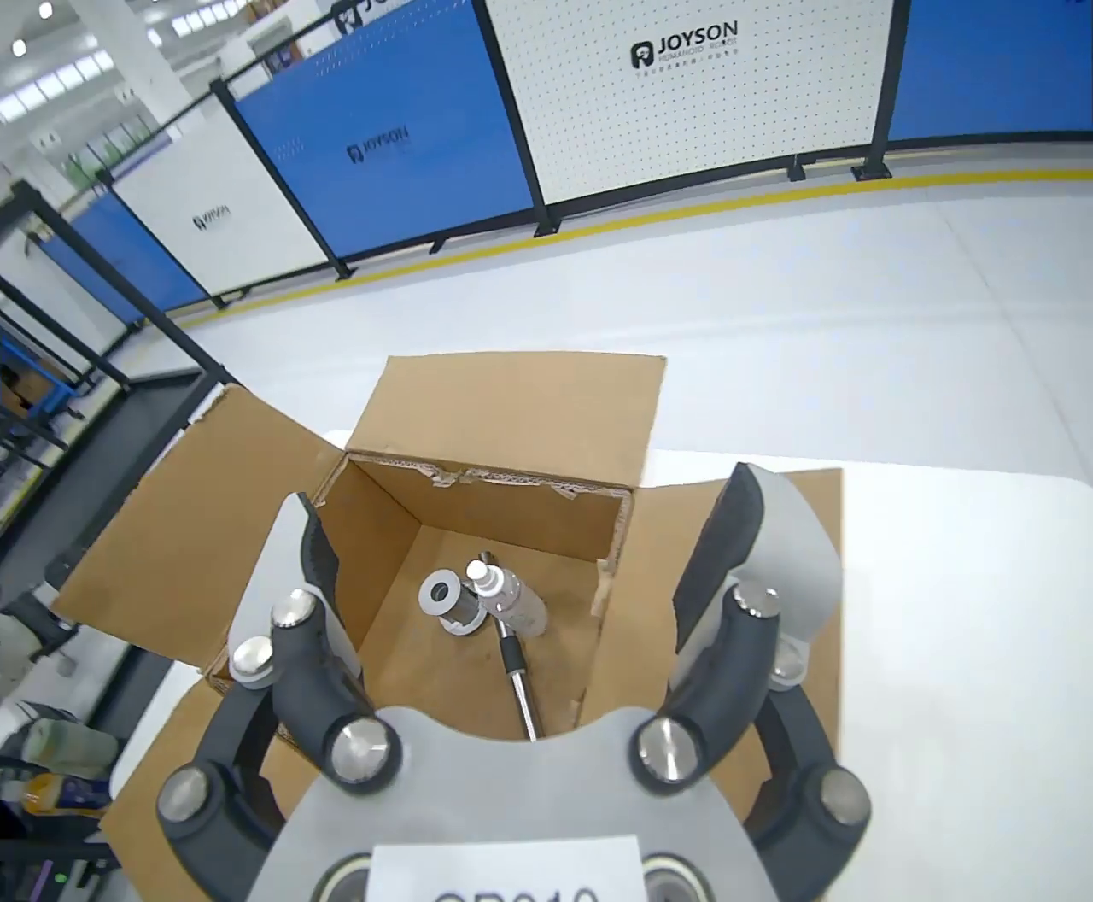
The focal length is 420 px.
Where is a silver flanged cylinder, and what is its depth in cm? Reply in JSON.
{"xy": [446, 596], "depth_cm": 40.8}
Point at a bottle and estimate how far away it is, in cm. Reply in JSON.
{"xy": [499, 587], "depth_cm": 32.2}
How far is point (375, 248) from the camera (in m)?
2.52
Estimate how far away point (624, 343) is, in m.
1.48
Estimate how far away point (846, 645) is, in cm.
32.6
